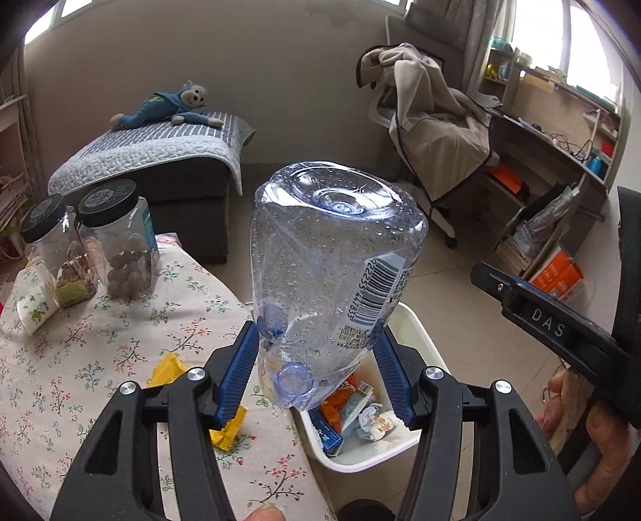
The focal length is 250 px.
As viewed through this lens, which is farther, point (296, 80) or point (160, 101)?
point (296, 80)

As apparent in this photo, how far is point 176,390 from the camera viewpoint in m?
0.064

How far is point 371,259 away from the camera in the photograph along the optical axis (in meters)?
0.077

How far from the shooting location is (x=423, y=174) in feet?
2.439

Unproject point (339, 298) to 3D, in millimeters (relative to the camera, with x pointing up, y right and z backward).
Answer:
(-11, 9, -86)

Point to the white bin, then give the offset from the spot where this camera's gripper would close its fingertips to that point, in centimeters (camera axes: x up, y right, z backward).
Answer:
(417, 341), offset (-8.8, 16.5, -23.4)

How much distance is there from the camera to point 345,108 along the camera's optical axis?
3.495 ft

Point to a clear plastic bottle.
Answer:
[333, 273]

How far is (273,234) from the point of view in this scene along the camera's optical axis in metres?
0.083

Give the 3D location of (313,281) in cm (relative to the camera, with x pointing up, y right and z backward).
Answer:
(-0.5, -0.1, -8.5)

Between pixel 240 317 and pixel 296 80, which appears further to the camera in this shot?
pixel 296 80

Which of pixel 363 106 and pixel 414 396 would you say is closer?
pixel 414 396

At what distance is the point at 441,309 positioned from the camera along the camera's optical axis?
30.40 inches

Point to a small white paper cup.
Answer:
[36,313]

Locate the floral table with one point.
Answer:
(80, 361)

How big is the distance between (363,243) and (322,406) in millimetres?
447

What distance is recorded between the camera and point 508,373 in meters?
0.604

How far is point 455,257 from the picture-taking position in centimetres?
101.9

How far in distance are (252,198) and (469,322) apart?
102.4cm

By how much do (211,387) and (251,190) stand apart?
1136mm

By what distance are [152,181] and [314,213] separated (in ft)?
1.872

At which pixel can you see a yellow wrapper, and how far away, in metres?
[168,371], 0.238 metres
